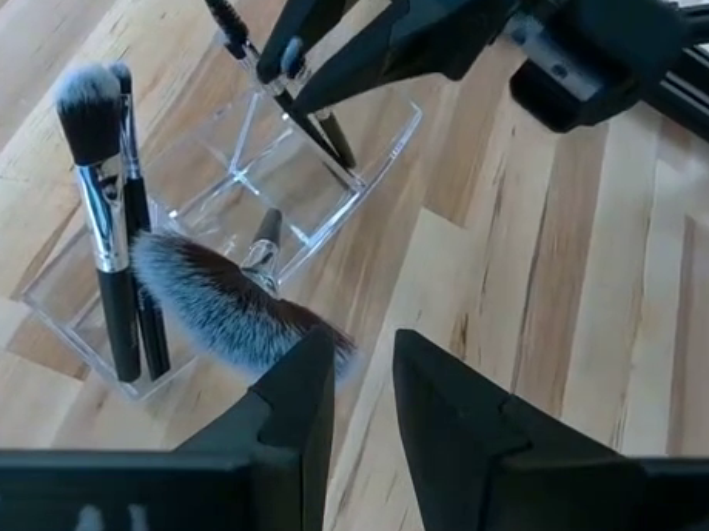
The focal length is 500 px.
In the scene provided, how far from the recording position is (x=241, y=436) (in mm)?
59

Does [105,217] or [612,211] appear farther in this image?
[612,211]

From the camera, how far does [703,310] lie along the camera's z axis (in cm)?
39.7

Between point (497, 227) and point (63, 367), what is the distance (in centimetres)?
27.2

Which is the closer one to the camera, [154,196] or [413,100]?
[154,196]

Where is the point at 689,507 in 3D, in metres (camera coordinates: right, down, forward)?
(0.024, 0.018, 0.037)

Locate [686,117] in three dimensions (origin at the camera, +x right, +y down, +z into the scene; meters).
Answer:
(0.287, -0.128, 0.445)

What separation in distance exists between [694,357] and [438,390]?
1.269 ft

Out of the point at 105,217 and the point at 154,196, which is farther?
the point at 154,196

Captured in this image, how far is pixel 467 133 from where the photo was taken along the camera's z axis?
0.358 m

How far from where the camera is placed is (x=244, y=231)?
10.90 inches

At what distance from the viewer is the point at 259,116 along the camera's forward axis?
30.1 cm

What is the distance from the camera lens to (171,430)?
236 mm

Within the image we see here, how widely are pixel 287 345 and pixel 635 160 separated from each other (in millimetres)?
387

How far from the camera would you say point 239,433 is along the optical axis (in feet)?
0.197

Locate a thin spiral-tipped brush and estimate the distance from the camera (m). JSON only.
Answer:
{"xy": [278, 86], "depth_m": 0.187}

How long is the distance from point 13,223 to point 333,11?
18.2 cm

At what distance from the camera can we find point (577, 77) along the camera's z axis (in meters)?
0.190
